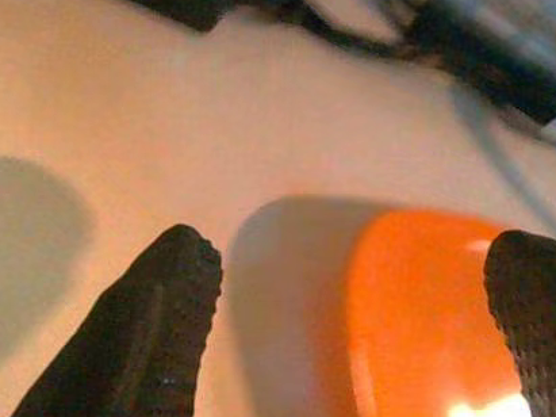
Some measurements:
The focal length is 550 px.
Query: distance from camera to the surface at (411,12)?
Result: I'd estimate 0.41 metres.
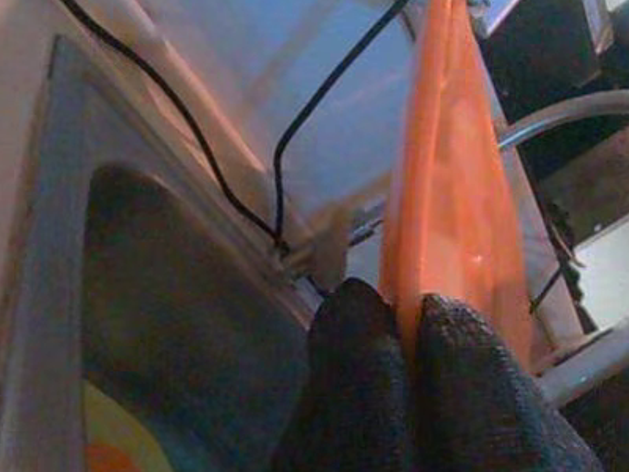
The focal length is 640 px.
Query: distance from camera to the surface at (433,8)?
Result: I'd estimate 0.11 metres.
